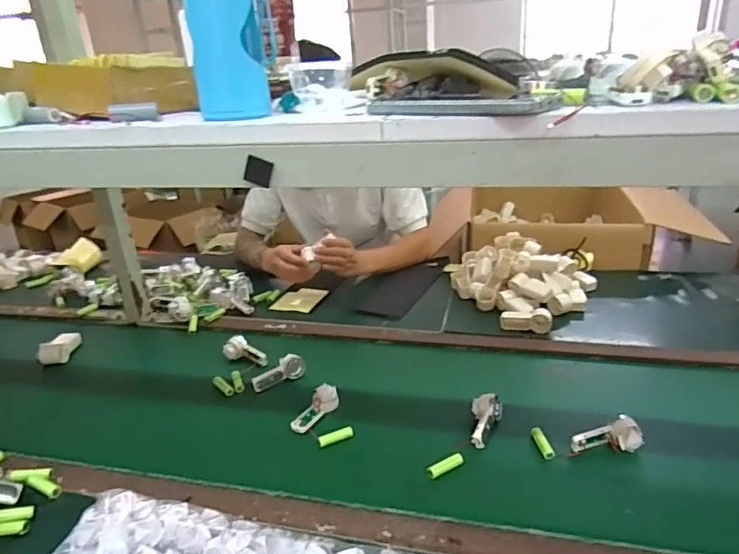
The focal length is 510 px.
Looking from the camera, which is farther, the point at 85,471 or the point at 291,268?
the point at 291,268

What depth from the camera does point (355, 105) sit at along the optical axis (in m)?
0.526

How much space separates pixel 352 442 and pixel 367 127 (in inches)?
18.51

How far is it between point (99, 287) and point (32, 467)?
62.6cm

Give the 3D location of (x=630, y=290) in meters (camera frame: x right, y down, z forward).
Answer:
(0.644, 0.034, 1.262)

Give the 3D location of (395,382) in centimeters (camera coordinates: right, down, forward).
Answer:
(4.9, 19.8, 96.9)

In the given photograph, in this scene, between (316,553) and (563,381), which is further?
(563,381)

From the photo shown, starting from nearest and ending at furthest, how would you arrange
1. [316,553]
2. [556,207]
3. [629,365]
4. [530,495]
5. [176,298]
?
[316,553] < [530,495] < [629,365] < [176,298] < [556,207]

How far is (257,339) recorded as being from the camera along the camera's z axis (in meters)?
1.033

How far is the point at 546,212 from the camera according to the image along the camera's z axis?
1831mm

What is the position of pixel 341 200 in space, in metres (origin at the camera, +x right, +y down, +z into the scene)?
(-0.071, -0.197, 1.318)

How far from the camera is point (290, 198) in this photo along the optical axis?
4.702ft

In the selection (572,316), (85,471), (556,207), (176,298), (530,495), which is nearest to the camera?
(530,495)

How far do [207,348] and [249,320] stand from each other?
108 millimetres

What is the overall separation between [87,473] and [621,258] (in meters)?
1.177

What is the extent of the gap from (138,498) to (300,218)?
968 mm

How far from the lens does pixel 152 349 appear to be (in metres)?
1.043

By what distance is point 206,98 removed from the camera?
1.695ft

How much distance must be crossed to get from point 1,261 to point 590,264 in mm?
1636

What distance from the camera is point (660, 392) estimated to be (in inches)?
35.29

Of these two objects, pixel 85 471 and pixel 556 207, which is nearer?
pixel 85 471

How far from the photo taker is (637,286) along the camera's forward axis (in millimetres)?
1254

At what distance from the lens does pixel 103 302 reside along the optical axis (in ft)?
4.011
